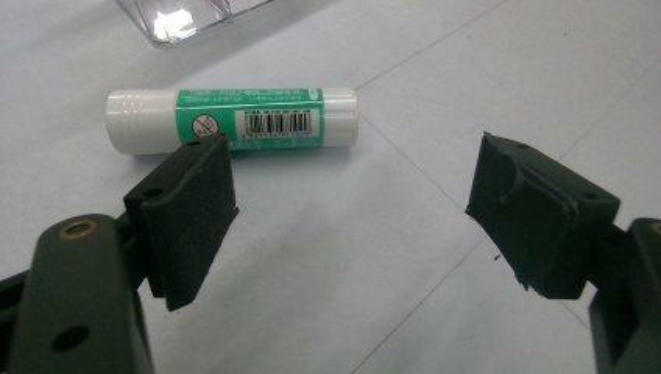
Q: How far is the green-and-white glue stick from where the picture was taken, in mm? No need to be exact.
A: ~134mm
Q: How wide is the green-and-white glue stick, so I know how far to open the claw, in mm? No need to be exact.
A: ~24mm
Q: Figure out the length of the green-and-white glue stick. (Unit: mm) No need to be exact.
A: ~96mm
